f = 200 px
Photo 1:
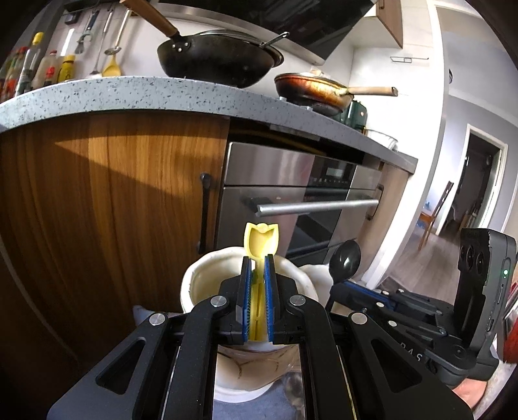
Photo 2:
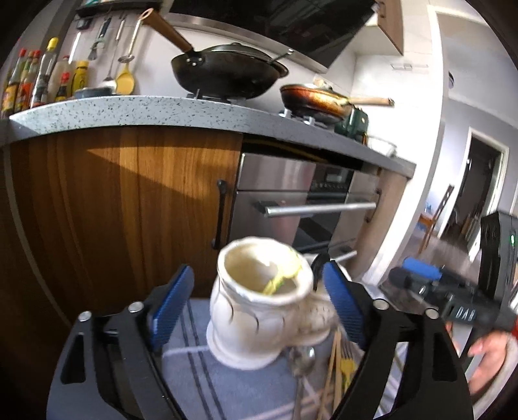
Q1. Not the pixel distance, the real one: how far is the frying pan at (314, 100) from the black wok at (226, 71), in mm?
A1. 358 mm.

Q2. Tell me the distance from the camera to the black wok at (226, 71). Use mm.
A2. 415 mm.

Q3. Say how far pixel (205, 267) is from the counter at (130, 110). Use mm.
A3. 361 mm.

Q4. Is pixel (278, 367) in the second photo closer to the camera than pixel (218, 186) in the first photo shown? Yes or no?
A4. Yes.

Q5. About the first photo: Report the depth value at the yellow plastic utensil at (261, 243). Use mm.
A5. 131 mm.

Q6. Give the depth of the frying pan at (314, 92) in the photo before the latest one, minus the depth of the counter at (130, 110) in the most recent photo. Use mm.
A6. 366 mm.

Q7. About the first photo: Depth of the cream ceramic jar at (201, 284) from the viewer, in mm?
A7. 121 mm.

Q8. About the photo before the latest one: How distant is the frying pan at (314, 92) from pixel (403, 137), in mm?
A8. 689 mm.

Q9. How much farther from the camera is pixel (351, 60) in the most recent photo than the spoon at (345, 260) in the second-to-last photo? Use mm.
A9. 840 mm.

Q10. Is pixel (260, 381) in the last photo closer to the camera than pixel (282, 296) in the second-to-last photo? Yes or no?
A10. No.

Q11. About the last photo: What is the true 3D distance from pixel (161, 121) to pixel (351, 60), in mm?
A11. 1481 mm.

